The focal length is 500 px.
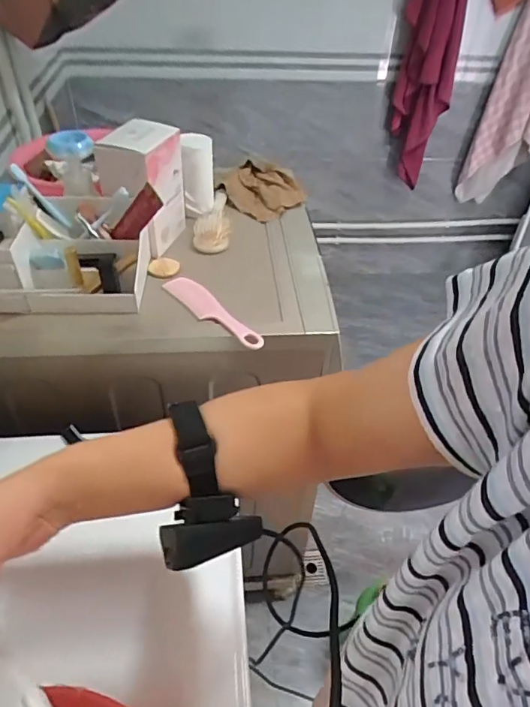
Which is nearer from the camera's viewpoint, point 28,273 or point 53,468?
point 53,468

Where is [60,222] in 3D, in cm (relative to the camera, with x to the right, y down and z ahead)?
(-32.1, -20.6, 78.3)

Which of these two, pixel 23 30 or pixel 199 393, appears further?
pixel 23 30

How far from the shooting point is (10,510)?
312 mm

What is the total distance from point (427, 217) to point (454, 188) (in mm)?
148

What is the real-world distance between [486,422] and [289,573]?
1.214 metres

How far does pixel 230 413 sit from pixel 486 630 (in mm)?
216

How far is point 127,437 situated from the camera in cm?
35.5

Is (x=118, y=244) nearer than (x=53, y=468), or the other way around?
(x=53, y=468)

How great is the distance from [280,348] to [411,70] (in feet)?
3.925

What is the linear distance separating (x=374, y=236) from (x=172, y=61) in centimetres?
107.7

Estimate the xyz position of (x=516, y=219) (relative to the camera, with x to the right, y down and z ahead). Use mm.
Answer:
(1052, -561, 2089)

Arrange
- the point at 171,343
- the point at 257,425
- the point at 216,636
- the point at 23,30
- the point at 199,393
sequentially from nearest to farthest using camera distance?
the point at 257,425 → the point at 216,636 → the point at 171,343 → the point at 199,393 → the point at 23,30

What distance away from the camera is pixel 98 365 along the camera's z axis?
748 millimetres

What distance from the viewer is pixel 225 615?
21.81 inches

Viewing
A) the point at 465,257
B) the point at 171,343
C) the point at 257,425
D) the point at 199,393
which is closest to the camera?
the point at 257,425

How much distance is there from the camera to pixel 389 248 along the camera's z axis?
7.034 ft

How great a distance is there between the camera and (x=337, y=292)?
84.07 inches

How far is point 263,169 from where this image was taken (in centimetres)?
98.7

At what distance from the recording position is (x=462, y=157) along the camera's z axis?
1.832 meters

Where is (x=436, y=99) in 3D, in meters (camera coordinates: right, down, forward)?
(0.557, -0.825, 1.619)

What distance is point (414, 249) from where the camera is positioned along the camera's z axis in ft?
7.062

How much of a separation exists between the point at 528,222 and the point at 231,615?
208.1cm
